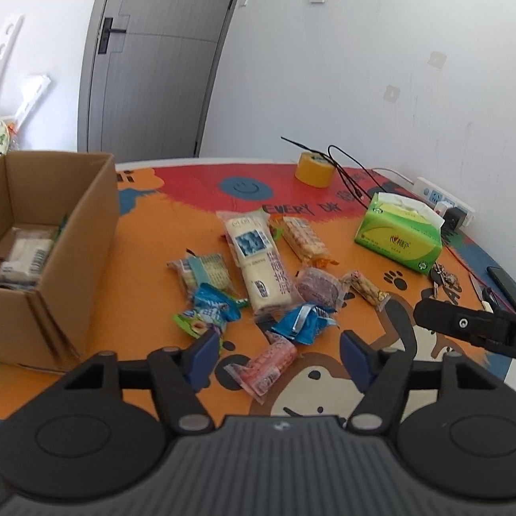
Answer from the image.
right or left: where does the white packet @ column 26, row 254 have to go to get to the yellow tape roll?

right

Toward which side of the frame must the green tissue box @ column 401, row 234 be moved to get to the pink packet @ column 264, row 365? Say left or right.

left

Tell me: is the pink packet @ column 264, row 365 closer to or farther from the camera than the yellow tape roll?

closer

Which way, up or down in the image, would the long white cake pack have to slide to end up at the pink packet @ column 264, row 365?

down

